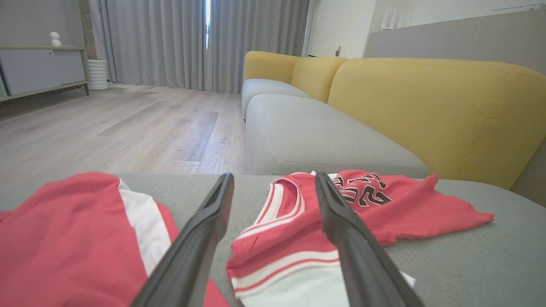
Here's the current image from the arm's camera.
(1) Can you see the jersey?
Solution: Yep.
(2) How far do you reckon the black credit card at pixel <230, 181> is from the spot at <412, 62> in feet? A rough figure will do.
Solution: There isn't a black credit card in this view.
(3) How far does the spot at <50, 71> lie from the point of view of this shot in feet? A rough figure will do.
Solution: The depth is 6 ft.
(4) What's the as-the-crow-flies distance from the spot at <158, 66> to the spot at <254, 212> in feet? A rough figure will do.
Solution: Roughly 12 ft in a straight line.
